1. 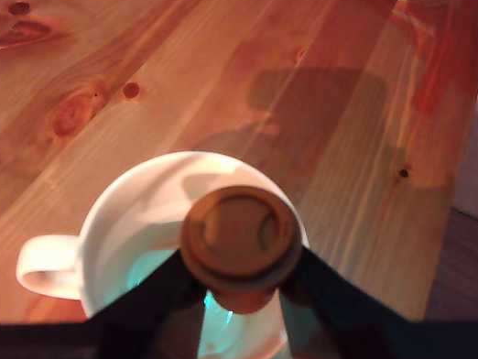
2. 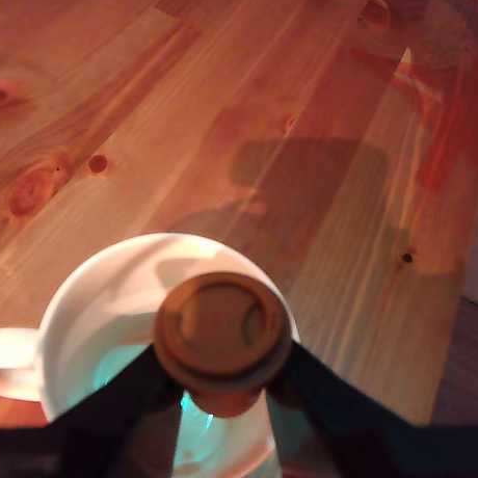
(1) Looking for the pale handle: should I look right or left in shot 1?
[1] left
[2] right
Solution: [1] left
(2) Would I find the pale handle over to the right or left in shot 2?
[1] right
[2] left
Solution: [2] left
